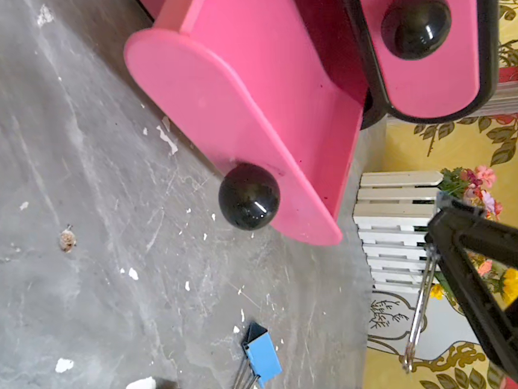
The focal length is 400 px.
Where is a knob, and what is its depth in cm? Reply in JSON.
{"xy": [416, 23], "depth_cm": 18.5}
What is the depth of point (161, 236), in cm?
26.7
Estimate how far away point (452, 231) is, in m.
0.210
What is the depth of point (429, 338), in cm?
72.0
